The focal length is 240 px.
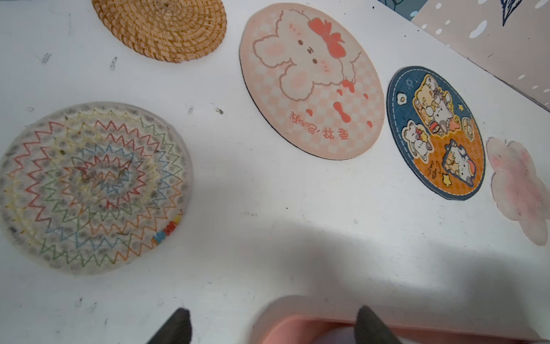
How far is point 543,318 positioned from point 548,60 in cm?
43.2

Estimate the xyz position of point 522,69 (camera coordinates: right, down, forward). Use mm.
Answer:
(478, -184, 474)

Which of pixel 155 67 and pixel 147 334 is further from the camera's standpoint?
pixel 155 67

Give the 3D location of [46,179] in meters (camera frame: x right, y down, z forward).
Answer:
(-0.139, 0.005, 0.143)

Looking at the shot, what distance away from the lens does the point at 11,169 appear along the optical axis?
0.456 ft

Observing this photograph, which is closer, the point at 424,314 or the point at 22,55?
the point at 22,55

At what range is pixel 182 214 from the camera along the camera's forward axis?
16.7 cm

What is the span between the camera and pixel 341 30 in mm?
303

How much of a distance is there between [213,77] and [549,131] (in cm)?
64.0

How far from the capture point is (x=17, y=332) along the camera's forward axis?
0.121 m

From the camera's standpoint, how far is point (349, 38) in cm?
30.4

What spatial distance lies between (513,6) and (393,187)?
0.378m

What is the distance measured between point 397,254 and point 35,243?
282mm

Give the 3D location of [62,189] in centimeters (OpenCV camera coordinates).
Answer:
(-13.0, 1.0, 14.4)

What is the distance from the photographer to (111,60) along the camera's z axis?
0.599 ft

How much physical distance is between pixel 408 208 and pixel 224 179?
20.2 centimetres

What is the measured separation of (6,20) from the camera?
163 millimetres

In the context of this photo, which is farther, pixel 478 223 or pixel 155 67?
pixel 478 223

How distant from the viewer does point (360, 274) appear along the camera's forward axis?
0.699ft

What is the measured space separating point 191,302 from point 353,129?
0.704ft

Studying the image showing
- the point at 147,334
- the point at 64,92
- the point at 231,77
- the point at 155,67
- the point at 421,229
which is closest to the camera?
the point at 147,334

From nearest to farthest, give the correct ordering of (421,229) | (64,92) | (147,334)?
(147,334) < (64,92) < (421,229)

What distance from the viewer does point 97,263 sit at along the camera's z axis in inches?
5.56
